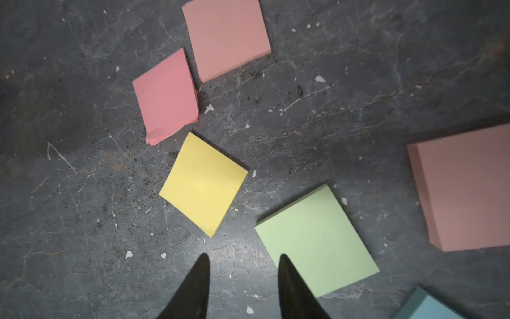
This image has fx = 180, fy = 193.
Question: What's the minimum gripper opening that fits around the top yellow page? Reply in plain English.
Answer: Just about 7.8cm.

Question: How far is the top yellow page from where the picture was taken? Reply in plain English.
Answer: Its depth is about 19.5cm.

